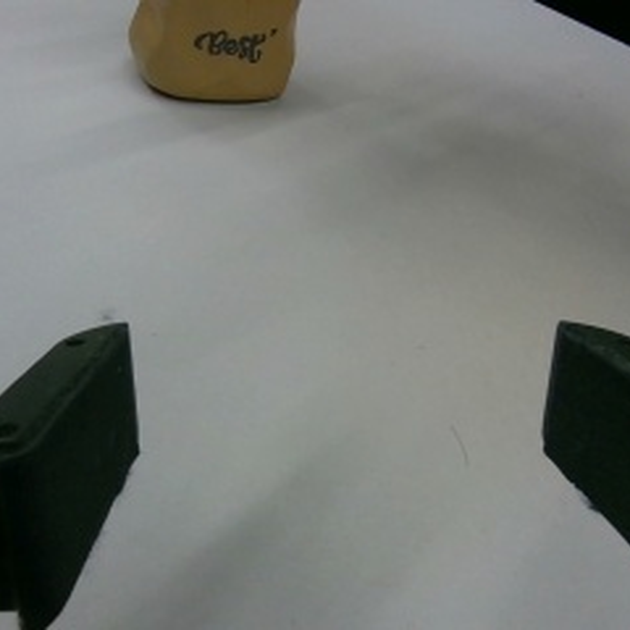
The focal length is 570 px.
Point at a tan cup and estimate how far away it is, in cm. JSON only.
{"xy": [213, 48], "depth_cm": 26.6}
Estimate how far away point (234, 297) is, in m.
0.201
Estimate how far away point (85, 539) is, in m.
0.075
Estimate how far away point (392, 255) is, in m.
0.236
